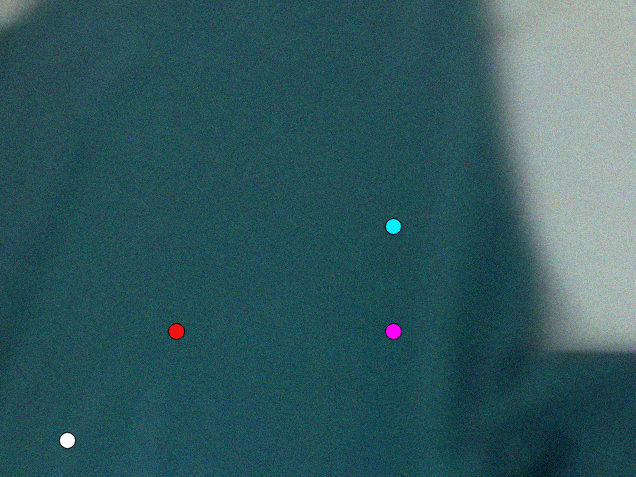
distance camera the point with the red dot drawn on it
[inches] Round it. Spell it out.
twenty inches

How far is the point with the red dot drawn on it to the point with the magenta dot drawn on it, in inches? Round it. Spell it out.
five inches

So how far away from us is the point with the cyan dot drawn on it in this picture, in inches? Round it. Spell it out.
seventeen inches

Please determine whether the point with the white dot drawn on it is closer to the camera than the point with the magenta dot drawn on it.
no

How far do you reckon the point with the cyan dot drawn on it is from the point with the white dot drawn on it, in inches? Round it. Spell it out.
eight inches

